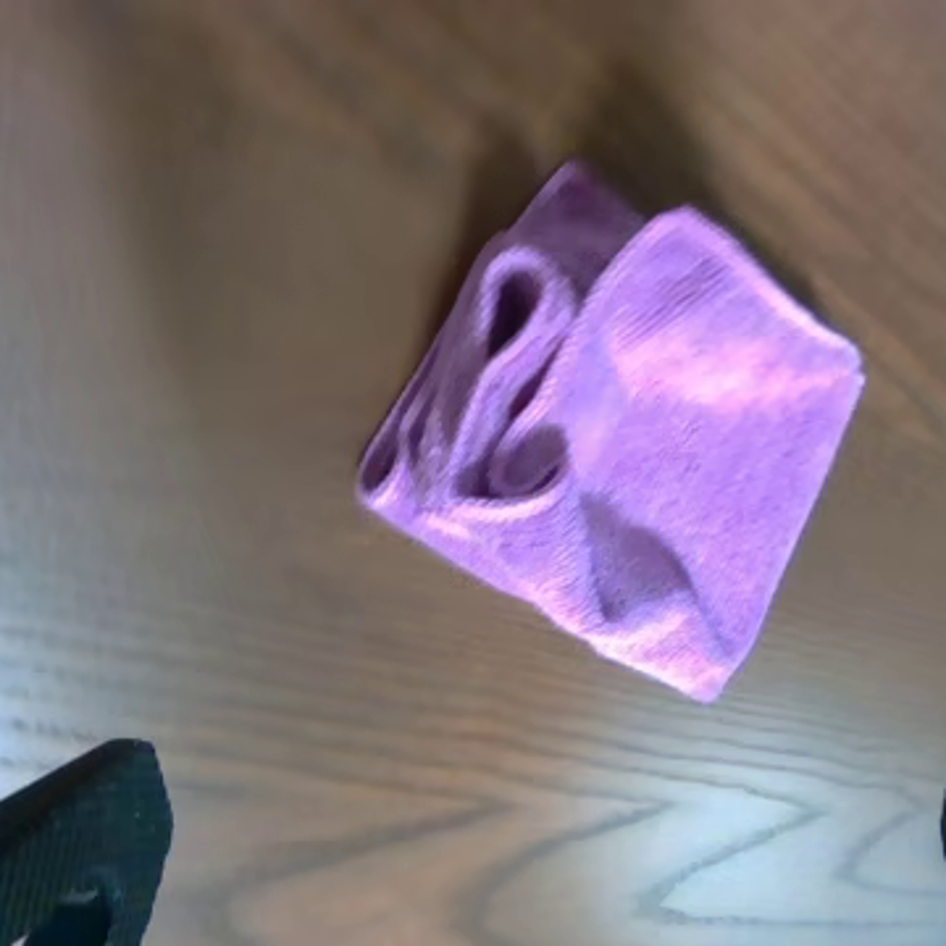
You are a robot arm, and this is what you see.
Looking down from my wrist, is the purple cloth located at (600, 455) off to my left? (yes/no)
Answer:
No.
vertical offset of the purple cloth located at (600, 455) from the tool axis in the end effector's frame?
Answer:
Down 0.023 metres.
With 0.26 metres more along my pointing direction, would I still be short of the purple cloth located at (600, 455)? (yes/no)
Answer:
No.
